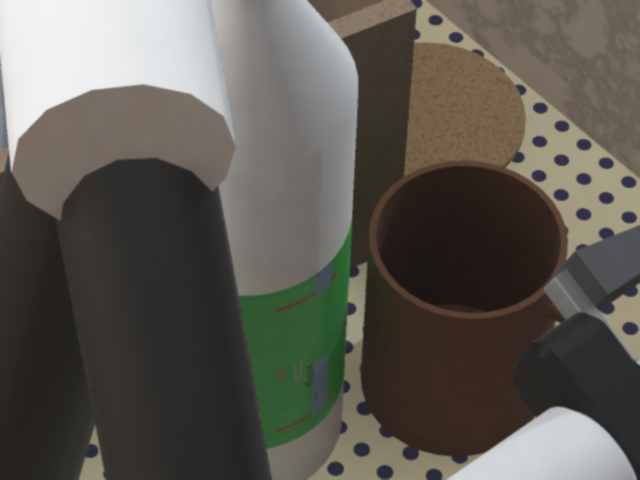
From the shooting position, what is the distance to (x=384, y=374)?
1.029 metres

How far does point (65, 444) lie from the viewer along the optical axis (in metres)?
0.748

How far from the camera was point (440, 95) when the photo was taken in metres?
1.179

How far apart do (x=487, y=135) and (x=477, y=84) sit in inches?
1.34

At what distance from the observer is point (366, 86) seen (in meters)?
1.012

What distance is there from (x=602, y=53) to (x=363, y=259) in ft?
1.106

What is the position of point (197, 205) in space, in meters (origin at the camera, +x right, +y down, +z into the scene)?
(-0.033, -0.009, 0.629)

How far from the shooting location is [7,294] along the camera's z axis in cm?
69.1

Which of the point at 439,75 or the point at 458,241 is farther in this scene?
the point at 439,75

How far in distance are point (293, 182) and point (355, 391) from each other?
0.229 m

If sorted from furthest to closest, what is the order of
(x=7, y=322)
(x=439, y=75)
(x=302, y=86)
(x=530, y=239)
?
(x=439, y=75) > (x=530, y=239) > (x=302, y=86) > (x=7, y=322)

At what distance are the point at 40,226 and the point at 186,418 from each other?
7.5 centimetres

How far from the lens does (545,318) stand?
99.5 centimetres

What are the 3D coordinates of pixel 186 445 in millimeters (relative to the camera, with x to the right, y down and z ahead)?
(-36, 56, 632)

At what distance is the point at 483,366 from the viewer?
995 mm

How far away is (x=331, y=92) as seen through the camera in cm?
85.9

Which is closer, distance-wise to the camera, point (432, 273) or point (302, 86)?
point (302, 86)

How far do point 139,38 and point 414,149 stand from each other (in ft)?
1.831

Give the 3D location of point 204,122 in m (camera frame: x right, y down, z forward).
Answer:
(-0.031, -0.031, 0.613)

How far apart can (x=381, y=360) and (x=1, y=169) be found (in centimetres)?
19.9

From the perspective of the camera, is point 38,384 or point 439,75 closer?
point 38,384

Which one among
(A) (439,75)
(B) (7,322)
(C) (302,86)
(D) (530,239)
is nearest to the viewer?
(B) (7,322)

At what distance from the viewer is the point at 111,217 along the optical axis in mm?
623
